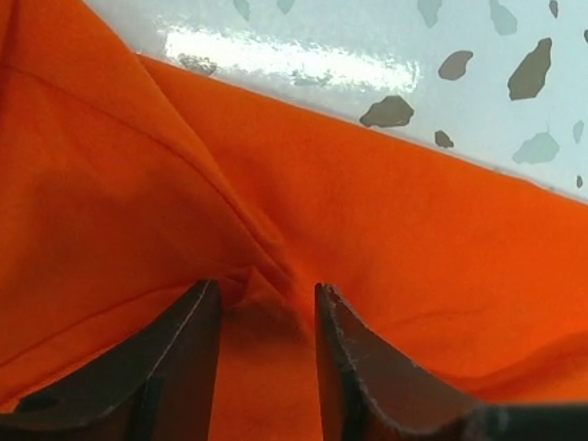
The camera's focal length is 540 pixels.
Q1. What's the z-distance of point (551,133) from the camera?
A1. Maybe 0.201m.

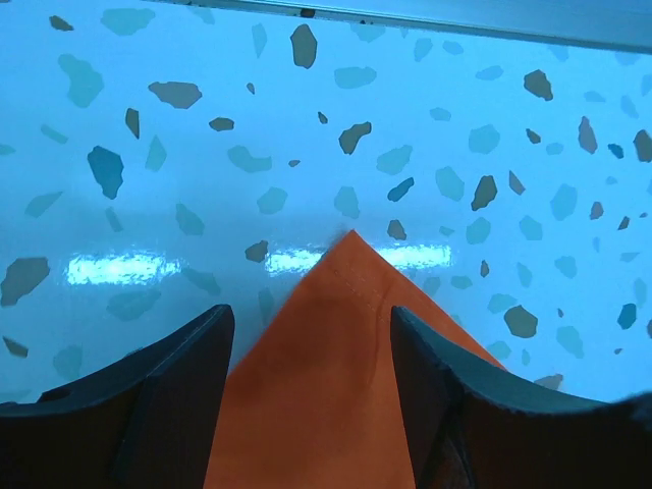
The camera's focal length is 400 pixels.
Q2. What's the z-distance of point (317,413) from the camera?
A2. Maybe 0.179m.

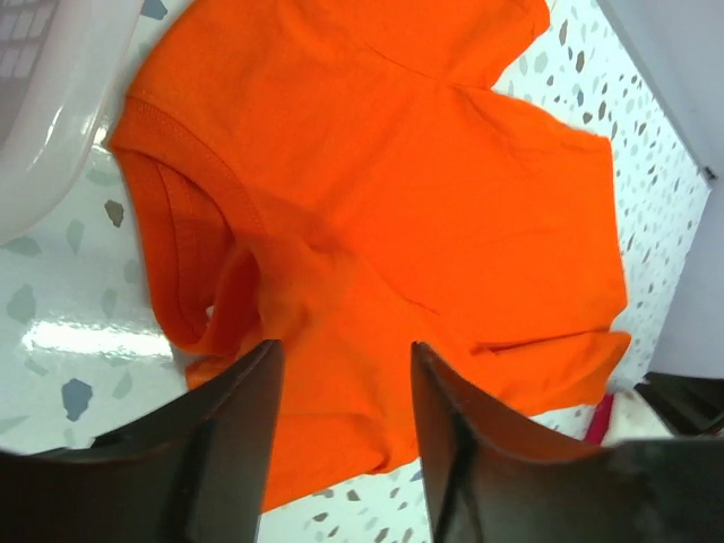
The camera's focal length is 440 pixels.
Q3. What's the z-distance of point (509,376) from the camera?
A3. Maybe 0.446m.

